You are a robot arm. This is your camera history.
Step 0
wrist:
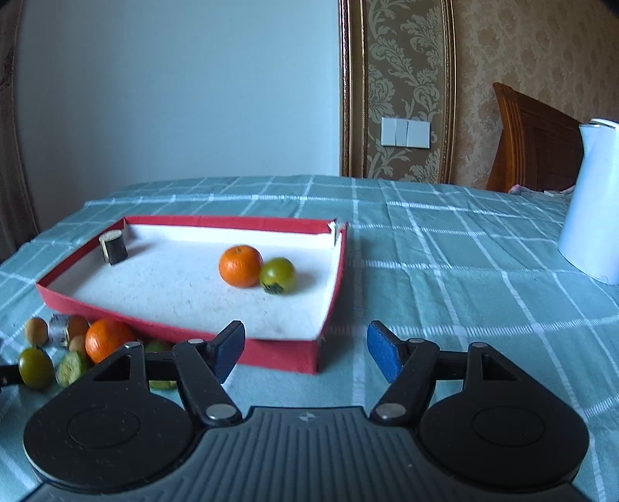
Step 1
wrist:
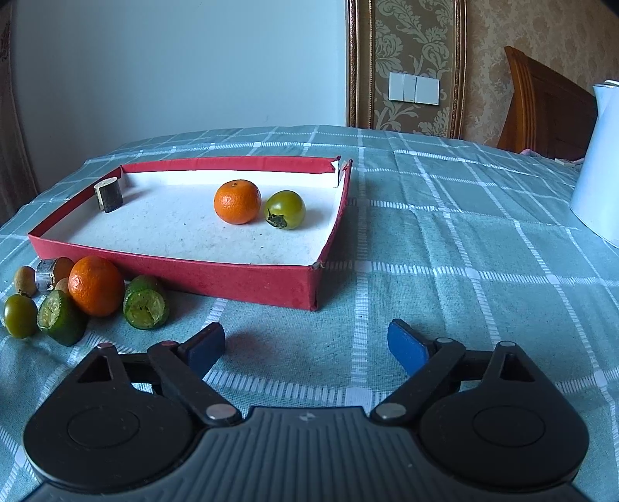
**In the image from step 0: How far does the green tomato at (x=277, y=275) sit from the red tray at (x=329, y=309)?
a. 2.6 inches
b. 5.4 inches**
a

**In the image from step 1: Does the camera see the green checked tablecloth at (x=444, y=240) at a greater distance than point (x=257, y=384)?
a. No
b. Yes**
b

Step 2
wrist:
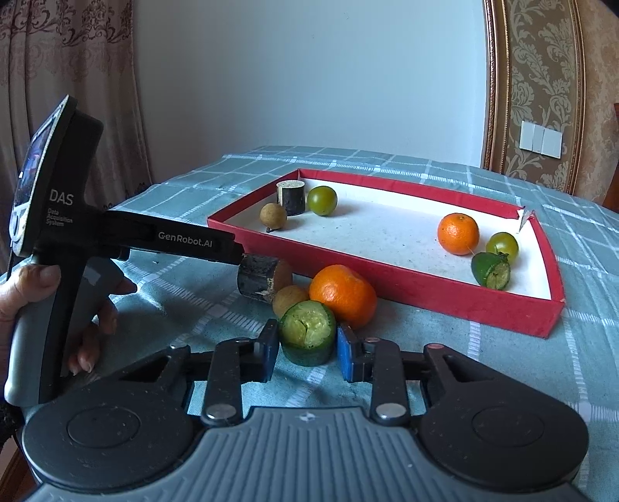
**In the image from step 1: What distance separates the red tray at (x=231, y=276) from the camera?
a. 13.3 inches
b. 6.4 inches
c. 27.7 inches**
b

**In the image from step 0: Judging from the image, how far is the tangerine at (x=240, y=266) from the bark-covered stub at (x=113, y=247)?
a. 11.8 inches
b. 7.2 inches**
b

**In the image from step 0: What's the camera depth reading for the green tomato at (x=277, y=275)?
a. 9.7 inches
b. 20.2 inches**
a

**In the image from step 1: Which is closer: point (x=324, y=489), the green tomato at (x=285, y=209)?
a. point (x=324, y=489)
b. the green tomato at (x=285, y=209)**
a

